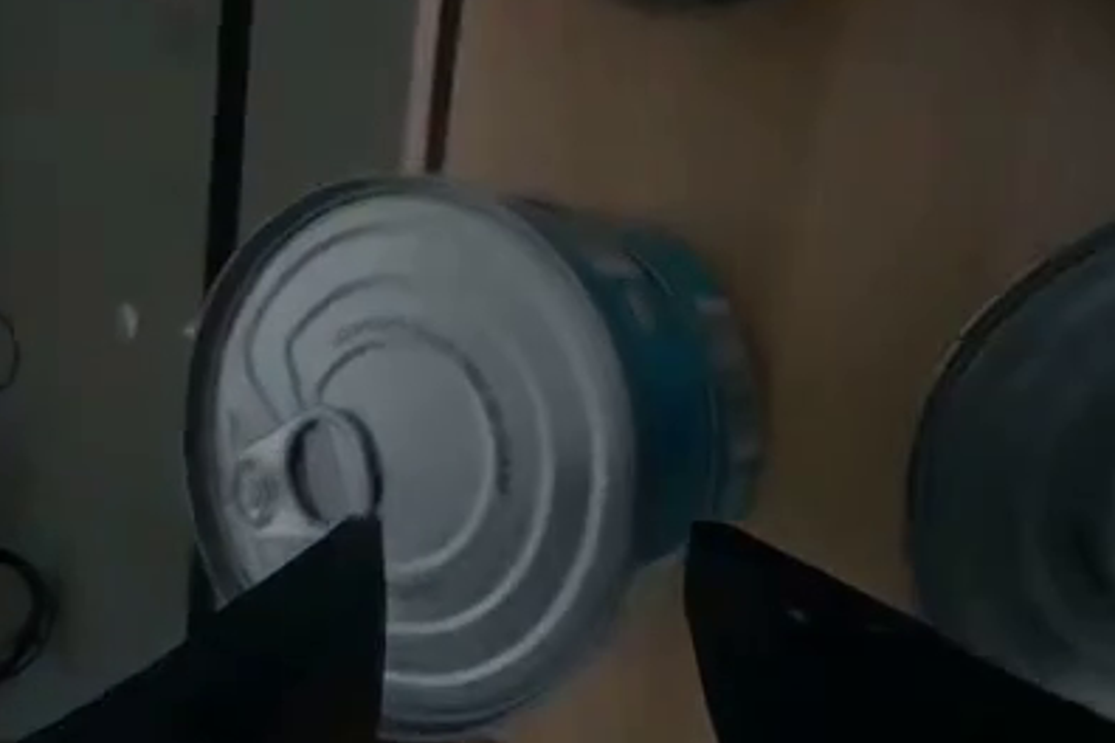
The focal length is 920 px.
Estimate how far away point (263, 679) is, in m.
0.065
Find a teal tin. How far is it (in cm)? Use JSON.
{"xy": [437, 482], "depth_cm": 13.1}
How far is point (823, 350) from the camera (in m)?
0.165
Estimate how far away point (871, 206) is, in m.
0.159
